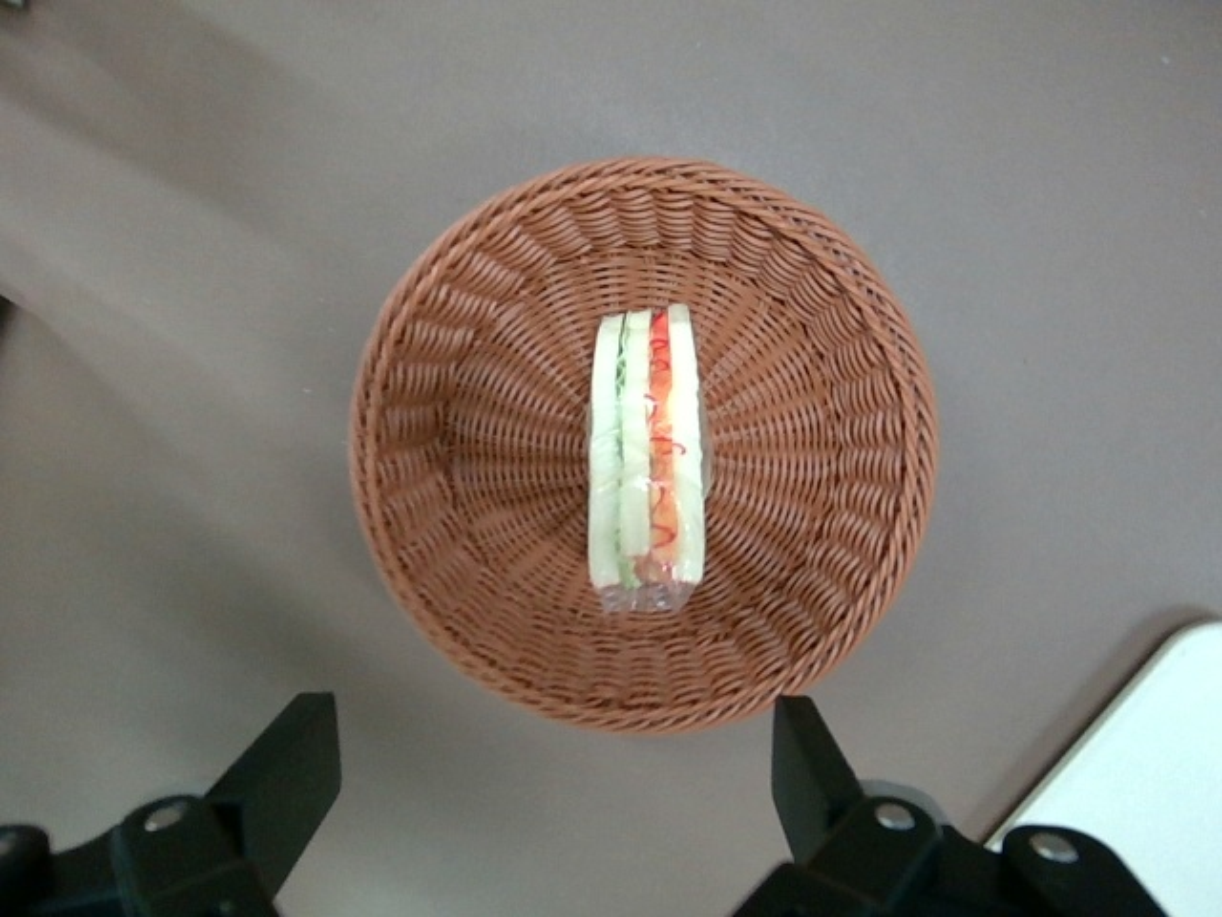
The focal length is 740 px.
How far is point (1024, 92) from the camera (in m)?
0.375
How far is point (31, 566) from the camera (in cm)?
46.1
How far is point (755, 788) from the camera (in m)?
0.461
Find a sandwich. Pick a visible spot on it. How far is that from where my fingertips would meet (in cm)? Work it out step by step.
Where the fingertips would meet: at (561, 705), depth ≈ 16.3 cm
Sandwich: at (646, 459), depth ≈ 32.4 cm
Ahead = object depth - fingertip depth = 32.4 - 16.3 = 16.1 cm
Right of the fingertips ≈ 2.5 cm
Down from the fingertips ≈ -5.6 cm
Distance = sqrt(ahead^2 + right^2 + down^2) = sqrt(16.1^2 + 2.5^2 + (-5.6)^2) = 17.2 cm
